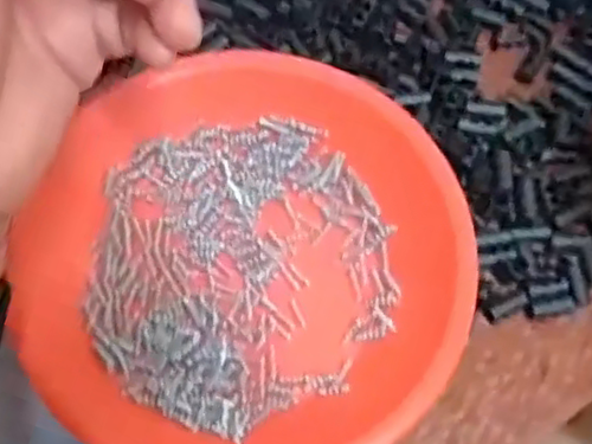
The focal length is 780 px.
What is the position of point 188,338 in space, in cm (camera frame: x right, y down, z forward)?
(-4.7, 5.1, 33.5)

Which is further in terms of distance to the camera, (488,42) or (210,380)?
(488,42)

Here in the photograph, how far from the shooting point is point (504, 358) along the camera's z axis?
0.345m

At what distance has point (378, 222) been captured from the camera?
362 mm

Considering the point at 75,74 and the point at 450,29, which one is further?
the point at 450,29

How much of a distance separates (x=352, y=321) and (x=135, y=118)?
0.447 feet

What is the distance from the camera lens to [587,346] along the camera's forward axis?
35.2 centimetres

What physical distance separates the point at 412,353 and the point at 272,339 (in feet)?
0.199

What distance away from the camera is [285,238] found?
35.9cm

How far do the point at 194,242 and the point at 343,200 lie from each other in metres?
0.071

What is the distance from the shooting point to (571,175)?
14.44 inches

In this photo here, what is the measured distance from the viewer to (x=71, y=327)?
0.333m

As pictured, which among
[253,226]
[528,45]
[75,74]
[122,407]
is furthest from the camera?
[528,45]

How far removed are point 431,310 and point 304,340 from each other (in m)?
0.056

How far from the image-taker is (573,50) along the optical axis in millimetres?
399

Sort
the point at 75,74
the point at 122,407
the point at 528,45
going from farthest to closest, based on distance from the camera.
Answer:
the point at 528,45 > the point at 122,407 > the point at 75,74

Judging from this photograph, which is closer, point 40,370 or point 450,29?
point 40,370

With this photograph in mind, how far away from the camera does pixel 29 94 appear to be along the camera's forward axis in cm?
23.6

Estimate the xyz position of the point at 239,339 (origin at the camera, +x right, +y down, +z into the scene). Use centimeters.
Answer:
(-2.5, 5.2, 33.8)

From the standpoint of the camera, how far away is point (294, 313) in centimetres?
34.6

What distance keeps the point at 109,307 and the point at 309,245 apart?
0.311 ft

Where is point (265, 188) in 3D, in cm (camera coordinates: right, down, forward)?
(-1.4, -1.4, 36.6)

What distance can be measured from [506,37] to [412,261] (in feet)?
0.430
